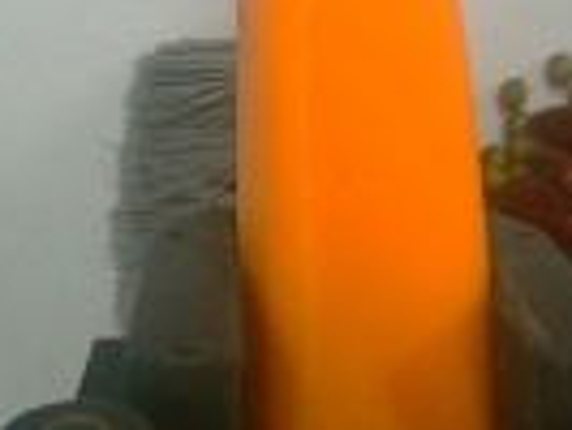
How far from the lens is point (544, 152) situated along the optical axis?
5.80 inches

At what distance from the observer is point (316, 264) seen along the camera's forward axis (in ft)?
0.263

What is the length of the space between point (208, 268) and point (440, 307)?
0.022m

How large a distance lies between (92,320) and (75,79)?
4.1 centimetres

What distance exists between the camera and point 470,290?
0.083 meters

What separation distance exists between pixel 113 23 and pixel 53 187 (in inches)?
1.17

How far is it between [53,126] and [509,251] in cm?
9.1

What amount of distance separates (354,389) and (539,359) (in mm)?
16

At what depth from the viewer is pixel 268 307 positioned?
0.272 ft

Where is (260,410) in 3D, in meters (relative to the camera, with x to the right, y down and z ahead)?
(-0.002, 0.017, 0.081)

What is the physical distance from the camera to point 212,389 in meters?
0.073

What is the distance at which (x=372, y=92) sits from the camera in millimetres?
81

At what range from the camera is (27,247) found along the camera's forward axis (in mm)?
152

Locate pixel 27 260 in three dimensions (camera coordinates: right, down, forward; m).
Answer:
(-0.042, 0.008, 0.152)

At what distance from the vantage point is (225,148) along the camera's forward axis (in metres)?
0.148

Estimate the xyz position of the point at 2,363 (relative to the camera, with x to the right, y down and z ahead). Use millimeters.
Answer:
(-45, 24, 148)

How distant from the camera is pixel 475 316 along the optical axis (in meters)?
0.083

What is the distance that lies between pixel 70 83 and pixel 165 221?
0.030 metres
